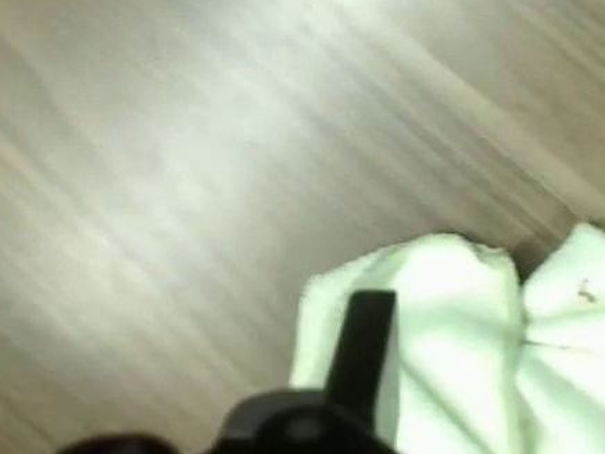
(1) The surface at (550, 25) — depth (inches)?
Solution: about 14.9 inches
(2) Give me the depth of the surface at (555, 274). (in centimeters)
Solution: about 37.1 centimeters
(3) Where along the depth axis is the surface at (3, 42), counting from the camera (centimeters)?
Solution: about 45.4 centimeters
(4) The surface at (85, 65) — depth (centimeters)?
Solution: about 44.4 centimeters
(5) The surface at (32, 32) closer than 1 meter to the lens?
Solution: yes
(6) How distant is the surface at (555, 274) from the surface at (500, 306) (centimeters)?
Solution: about 2.4 centimeters
